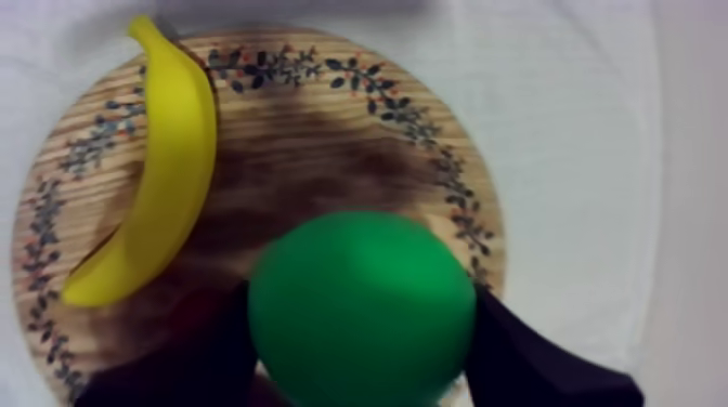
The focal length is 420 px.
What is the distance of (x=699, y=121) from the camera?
28.5cm

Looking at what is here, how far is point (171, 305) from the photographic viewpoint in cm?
20.9

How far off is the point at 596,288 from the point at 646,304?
0.102 meters

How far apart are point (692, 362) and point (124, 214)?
51.3cm

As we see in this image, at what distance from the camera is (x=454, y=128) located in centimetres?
23.3

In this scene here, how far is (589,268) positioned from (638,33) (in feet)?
0.670

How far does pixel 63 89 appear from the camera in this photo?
163mm

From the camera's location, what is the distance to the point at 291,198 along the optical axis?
22.0 cm

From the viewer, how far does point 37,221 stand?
0.168m

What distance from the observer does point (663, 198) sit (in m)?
0.333

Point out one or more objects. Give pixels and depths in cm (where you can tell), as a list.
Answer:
- green pear [363,310]
- round wooden board [324,130]: 21.4 cm

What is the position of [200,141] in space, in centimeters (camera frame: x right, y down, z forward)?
(-7.4, -2.7, 16.5)

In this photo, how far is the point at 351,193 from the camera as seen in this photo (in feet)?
0.753

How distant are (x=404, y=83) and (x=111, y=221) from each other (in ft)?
0.560

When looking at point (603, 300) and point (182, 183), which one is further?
point (603, 300)

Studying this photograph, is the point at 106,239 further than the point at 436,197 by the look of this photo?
No

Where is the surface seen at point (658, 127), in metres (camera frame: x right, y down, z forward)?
(0.252, -0.070, 0.311)

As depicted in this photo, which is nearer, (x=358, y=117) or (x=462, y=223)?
(x=358, y=117)
